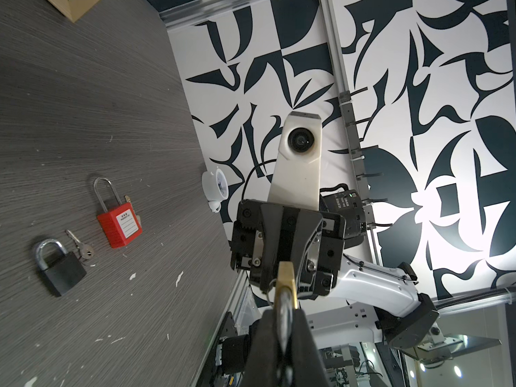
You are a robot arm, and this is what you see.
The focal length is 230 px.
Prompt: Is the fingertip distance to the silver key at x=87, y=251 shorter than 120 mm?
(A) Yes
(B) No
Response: B

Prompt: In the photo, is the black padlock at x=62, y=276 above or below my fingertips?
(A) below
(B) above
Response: B

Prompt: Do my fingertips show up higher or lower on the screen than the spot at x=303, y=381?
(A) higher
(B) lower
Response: A

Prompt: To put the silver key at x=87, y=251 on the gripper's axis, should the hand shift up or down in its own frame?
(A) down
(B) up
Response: A

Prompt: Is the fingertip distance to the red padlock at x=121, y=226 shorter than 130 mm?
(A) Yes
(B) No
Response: B

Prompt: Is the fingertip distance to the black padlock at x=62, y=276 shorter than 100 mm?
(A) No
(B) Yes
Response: A

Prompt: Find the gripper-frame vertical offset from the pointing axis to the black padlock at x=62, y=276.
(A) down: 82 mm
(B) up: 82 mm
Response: A

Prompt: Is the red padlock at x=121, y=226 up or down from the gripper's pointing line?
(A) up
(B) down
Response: B

